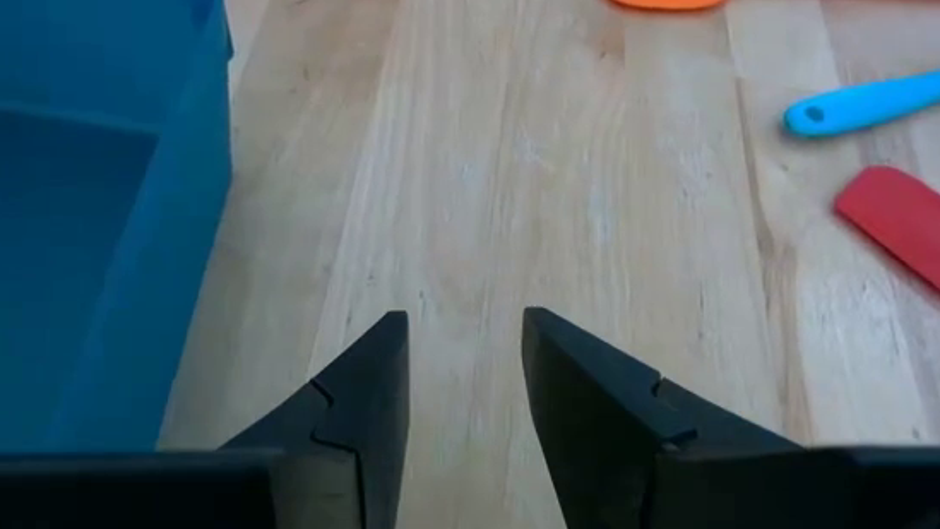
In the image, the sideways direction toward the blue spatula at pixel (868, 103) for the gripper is right.
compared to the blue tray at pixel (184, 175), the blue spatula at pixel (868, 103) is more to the right in this shot.
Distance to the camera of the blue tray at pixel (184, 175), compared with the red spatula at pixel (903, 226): closer.
